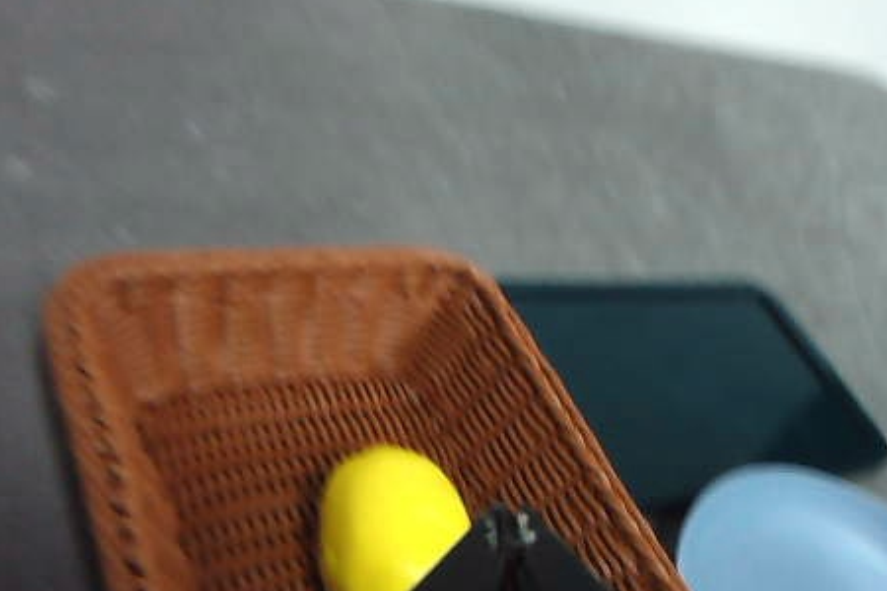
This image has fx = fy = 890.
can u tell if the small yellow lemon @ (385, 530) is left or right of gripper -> Left
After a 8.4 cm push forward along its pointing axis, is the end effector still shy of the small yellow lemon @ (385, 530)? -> Yes
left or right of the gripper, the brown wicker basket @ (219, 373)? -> Left
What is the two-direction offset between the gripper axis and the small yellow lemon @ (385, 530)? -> Left by 4.3 cm, then down by 9.5 cm
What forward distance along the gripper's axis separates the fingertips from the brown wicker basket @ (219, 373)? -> 24.6 cm
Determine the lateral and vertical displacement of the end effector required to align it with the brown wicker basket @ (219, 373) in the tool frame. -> Left by 12.6 cm, then down by 7.1 cm
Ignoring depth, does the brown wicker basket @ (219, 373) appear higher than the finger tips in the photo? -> Yes
